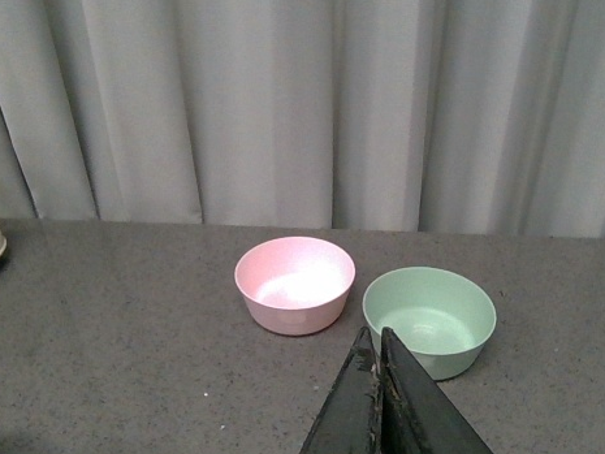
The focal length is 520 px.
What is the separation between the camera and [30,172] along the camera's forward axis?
66.7 centimetres

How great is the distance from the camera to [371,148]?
62.3 centimetres

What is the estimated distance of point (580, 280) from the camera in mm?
566

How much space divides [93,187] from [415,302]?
453mm

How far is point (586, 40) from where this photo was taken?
0.561 metres

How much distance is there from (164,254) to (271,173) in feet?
0.532

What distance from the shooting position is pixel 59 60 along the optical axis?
611 mm

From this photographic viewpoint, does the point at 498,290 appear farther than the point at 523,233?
No

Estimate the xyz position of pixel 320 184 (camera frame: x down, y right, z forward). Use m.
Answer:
(-0.054, 0.023, 0.647)

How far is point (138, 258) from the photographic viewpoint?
2.051ft

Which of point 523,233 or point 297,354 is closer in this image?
point 297,354

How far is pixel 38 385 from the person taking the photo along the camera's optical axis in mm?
461

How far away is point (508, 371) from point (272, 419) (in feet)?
0.696

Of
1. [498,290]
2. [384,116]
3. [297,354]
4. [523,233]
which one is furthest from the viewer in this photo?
[523,233]

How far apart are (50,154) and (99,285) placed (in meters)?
0.191

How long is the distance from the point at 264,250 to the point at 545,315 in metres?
0.299

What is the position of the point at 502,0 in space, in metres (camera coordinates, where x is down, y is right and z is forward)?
(-0.239, 0.212, 0.536)

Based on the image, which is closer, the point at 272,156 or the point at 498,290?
the point at 498,290

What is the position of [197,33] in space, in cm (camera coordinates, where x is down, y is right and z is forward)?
(-21.3, -11.6, 57.1)

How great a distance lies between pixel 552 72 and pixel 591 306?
0.881 ft

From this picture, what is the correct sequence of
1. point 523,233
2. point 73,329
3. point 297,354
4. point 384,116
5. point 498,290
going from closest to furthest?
point 297,354 < point 73,329 < point 498,290 < point 384,116 < point 523,233

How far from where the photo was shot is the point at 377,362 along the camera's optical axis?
0.289 feet

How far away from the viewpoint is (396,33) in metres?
0.544
